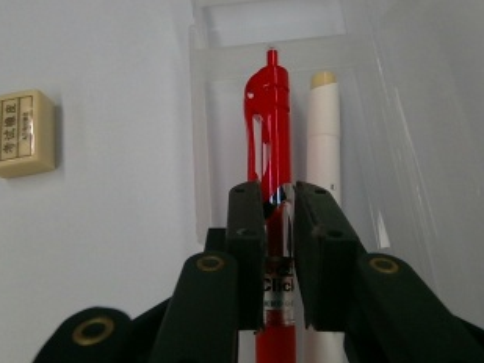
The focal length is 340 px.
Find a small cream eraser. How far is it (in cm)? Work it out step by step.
Pixel: (19, 130)
Edge pixels: (18, 93), (20, 176)
Size in the image = sqrt((20 - 18)**2 + (176 - 93)**2) = 83 px
Physical size ~ 3.4 cm
Depth = focal length * physical size / size in the image = 340 * 3.4 / 83 = 13.9 cm
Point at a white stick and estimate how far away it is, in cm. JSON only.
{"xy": [325, 348], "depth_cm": 8.8}
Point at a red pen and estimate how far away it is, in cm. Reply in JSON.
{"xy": [267, 86], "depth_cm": 9.7}
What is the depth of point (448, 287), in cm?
12.0
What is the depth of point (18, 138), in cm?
13.4
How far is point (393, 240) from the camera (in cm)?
12.6
